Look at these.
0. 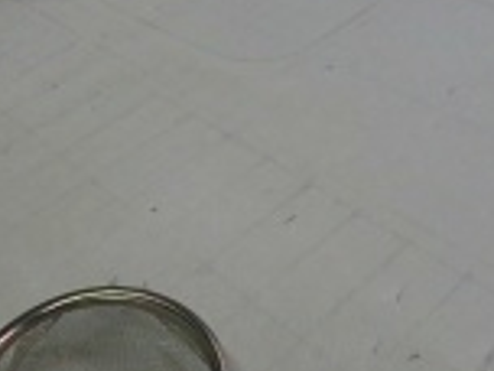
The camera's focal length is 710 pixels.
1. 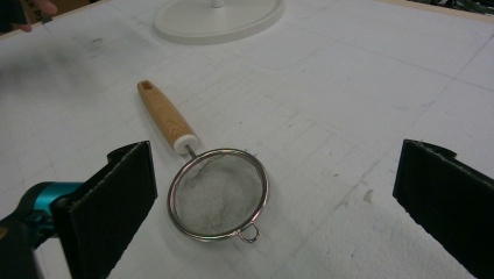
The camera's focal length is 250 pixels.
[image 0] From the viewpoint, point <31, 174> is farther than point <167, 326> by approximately 0.051 metres.
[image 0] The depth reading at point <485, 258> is 0.208 metres.
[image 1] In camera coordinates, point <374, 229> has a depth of 0.152 metres.
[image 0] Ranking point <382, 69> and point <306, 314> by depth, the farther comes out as point <382, 69>.
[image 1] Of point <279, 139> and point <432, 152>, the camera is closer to point <432, 152>.
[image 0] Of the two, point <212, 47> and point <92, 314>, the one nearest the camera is point <92, 314>.
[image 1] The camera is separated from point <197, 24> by 0.362 metres.
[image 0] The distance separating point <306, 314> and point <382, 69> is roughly 0.120 metres.
